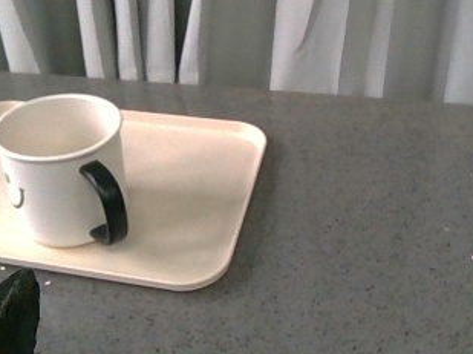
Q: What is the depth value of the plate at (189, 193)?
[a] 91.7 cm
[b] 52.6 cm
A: b
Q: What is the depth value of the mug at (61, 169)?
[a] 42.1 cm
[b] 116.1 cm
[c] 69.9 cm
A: a
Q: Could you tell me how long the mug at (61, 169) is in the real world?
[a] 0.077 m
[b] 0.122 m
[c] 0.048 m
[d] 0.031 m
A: b
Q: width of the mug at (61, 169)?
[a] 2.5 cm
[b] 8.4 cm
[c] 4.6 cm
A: b
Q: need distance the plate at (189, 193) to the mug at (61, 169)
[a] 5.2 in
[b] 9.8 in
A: a
